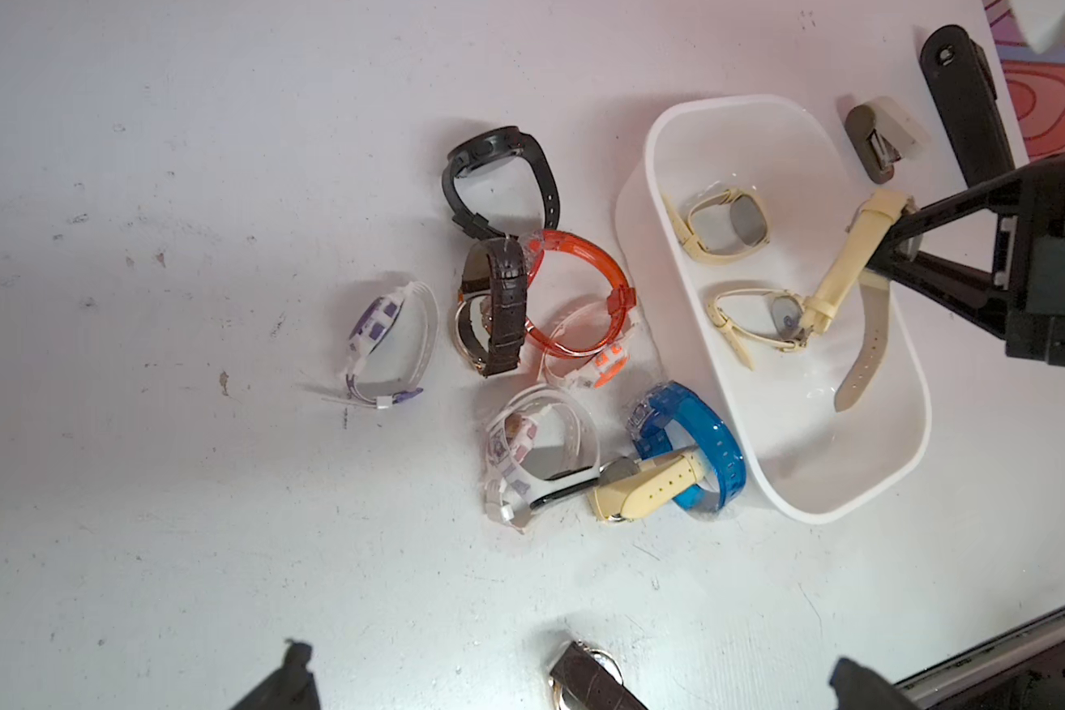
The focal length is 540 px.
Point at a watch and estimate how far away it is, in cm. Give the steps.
Position in the image: (493, 269)
Edges: (489, 375), (491, 238)
Apparent span = √((491 - 489)² + (375 - 238)²) = 137 px
True span ≈ 6.9 cm
Distance = focal length · true span / apparent span = 540 · 6.9 / 137 = 27.2 cm
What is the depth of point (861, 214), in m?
0.285
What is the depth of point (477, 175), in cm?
33.3
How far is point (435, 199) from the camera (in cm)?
32.0
